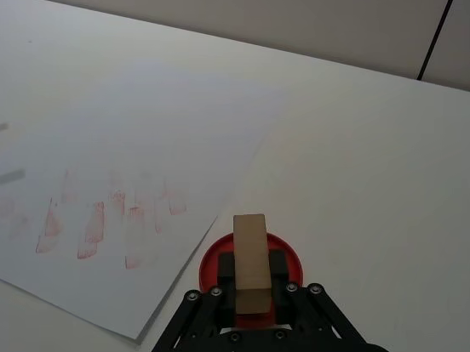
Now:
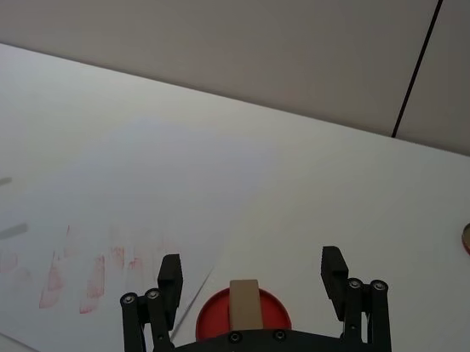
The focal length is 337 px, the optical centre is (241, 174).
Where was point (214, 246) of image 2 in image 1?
[220, 192]
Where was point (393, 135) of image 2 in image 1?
[419, 78]
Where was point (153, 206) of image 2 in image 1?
[156, 151]
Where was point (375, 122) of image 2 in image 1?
[400, 63]
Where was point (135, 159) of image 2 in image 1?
[138, 105]
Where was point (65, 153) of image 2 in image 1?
[63, 99]
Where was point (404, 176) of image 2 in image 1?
[430, 120]
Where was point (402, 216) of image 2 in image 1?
[427, 162]
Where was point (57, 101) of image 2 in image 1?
[56, 48]
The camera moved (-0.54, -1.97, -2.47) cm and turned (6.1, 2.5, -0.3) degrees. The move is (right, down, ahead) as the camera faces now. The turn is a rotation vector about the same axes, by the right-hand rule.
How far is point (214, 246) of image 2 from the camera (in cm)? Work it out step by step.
Match in image 1: (220, 192)
Lens distortion: small
With the camera's turn undone = (220, 192) rotated by (-6.1, -2.5, 0.3) degrees = (205, 228)
Parallax in y = 228 − 246 = -18 px
Pixels from centre = 228 − 174 = 54 px
Depth = (focal length × move down − pixels from centre × move ahead) ÷ parallax = (337 × (-1.97) − 54 × (-2.47)) ÷ (-18) = (-663.89 − (-133.38)) ÷ (-18) = -530.51 ÷ (-18) = 29.5 cm
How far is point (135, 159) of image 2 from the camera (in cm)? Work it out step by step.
Match in image 1: (138, 105)
Lens distortion: small
With the camera's turn undone = (138, 105) rotated by (-6.1, -2.5, 0.3) degrees = (124, 140)
Parallax in y = 140 − 159 = -19 px
Pixels from centre = 140 − 174 = -34 px
Depth = (focal length × move down − pixels from centre × move ahead) ÷ parallax = (337 × (-1.97) − (-34) × (-2.47)) ÷ (-19) = (-663.89 − 83.98) ÷ (-19) = -747.87 ÷ (-19) = 39.4 cm
